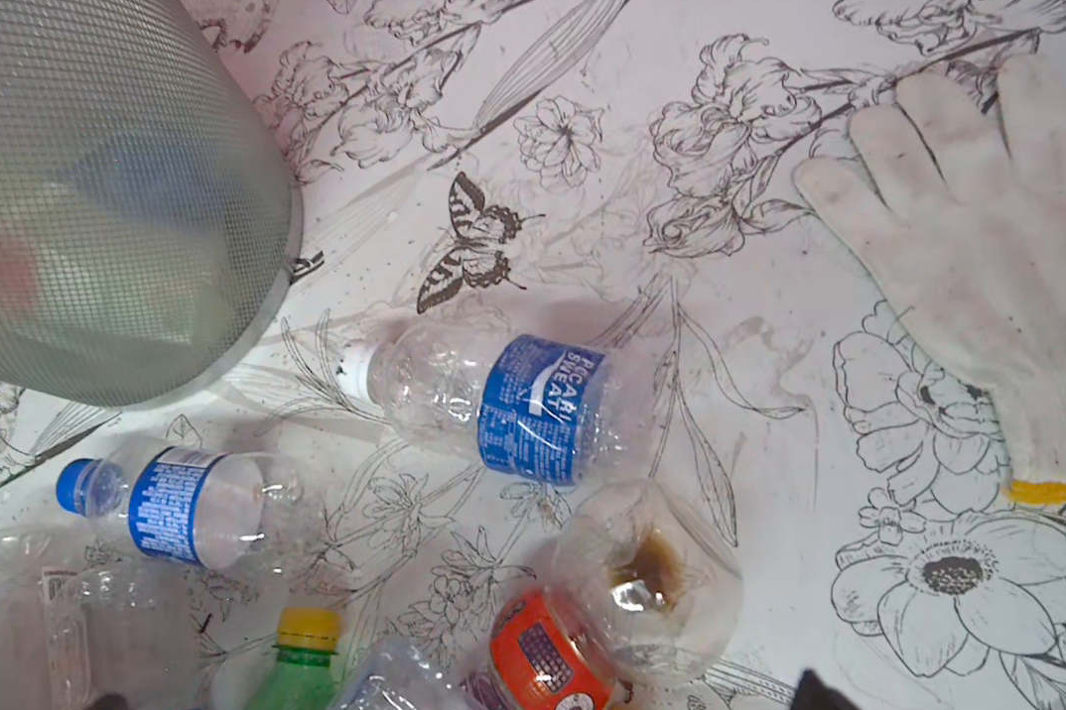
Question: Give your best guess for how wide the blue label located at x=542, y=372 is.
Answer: approx. 4.6 cm

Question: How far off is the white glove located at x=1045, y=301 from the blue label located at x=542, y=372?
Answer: approx. 23.9 cm

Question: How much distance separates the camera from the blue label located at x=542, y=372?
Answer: approx. 30.8 cm

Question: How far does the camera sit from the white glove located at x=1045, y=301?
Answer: approx. 31.4 cm

